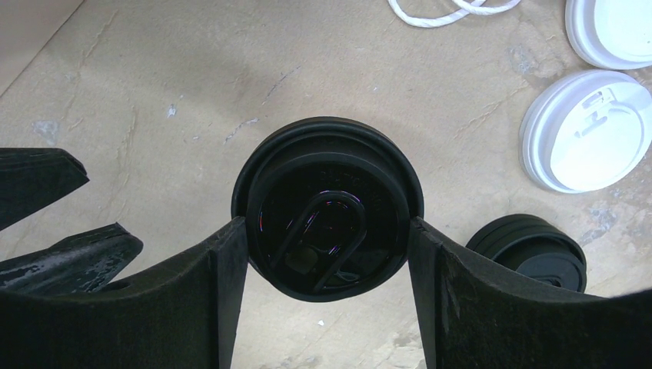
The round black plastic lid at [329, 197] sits 17 mm from the gripper's fingertips.
